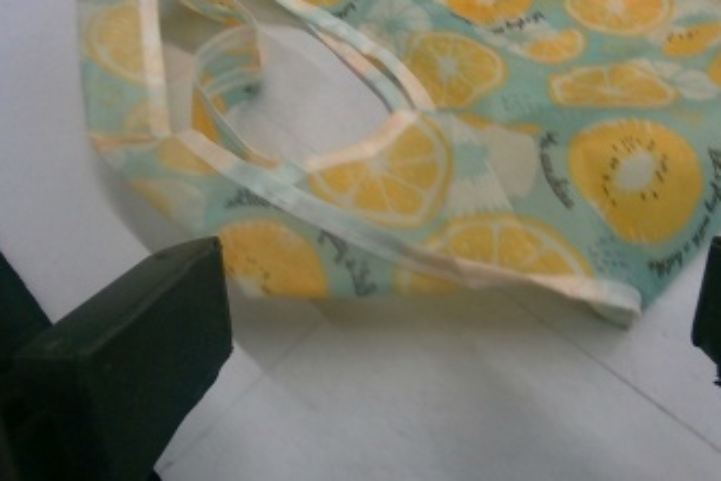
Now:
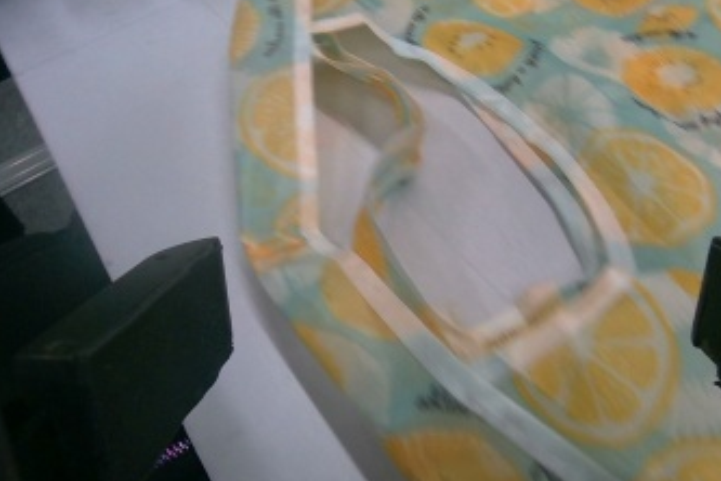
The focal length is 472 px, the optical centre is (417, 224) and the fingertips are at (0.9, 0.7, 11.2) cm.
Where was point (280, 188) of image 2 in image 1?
[128, 95]
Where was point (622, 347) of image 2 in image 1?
[411, 164]
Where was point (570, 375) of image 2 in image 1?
[362, 181]
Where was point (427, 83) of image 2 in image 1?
[277, 19]
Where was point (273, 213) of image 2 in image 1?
[122, 115]
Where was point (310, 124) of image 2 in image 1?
[157, 43]
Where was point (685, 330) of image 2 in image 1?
[461, 146]
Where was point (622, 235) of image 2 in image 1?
[432, 105]
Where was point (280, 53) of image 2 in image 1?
out of view
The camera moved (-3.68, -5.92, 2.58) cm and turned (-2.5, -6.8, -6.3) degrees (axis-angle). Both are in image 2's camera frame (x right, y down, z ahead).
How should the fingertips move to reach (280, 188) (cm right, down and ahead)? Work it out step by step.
Match in image 1: (128, 95)
Lens distortion: small
Without the rotation = (128, 95) rotated by (2.5, 6.8, 6.3) degrees = (213, 54)
Parallax in y = 54 - 188 = -134 px
Pixels from centre = 54 - 224 = -170 px
Depth = (focal length × move down - pixels from centre × move ahead) / parallax = (472 × (-5.92) - (-170) × 2.58) / (-134) = (-2794.24 - (-438.6)) / (-134) = -2355.64 / (-134) = 17.6 cm
Right of the camera = (x - centre x) × depth / focal length = (280 - 417) × 17.6 / 472 = -5.1 cm
Down from the camera = (y - centre y) × depth / focal length = (188 - 224) × 17.6 / 472 = -1.3 cm
Offset = (right, down, depth) - fingertips = (-5.1, -1.3, 17.6) - (0.9, 0.7, 11.2) = (-6.0, -2.0, 6.4) cm
Between the fingers? no
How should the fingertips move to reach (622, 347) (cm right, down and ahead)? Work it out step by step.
Match in image 1: (411, 164)
Lens distortion: small
Without the rotation = (411, 164) rotated by (2.5, 6.8, 6.3) degrees = (475, 145)
Parallax in y = 145 - 347 = -202 px
Pixels from centre = 145 - 224 = -79 px
Depth = (focal length × move down - pixels from centre × move ahead) / parallax = (472 × (-5.92) - (-79) × 2.58) / (-202) = (-2794.24 - (-203.82)) / (-202) = -2590.42 / (-202) = 12.8 cm
Right of the camera = (x - centre x) × depth / focal length = (622 - 417) × 12.8 / 472 = 5.6 cm
Down from the camera = (y - centre y) × depth / focal length = (347 - 224) × 12.8 / 472 = 3.3 cm
Offset = (right, down, depth) - fingertips = (5.6, 3.3, 12.8) - (0.9, 0.7, 11.2) = (4.7, 2.6, 1.6) cm
Between the fingers? no
